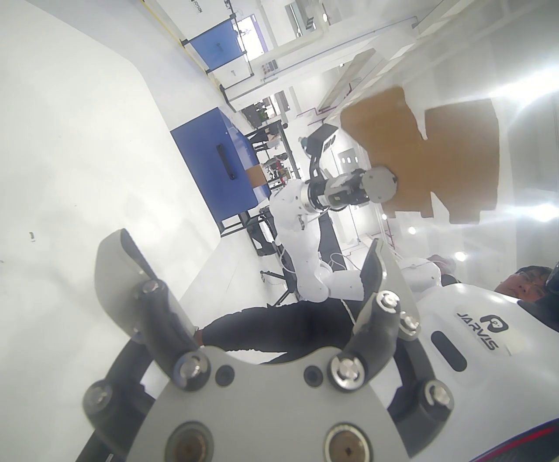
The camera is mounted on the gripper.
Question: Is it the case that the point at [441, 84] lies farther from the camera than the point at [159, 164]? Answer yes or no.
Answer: yes

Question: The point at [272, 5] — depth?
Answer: 473.6 cm

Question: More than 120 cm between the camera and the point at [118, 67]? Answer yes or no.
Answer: no

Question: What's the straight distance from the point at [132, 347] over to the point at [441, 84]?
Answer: 712.4 cm

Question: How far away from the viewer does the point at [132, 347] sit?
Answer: 7.7 cm

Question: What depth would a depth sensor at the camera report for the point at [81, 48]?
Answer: 38.4 cm

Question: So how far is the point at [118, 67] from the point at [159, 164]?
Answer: 26.6 cm

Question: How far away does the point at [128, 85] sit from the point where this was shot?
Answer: 51.3 cm

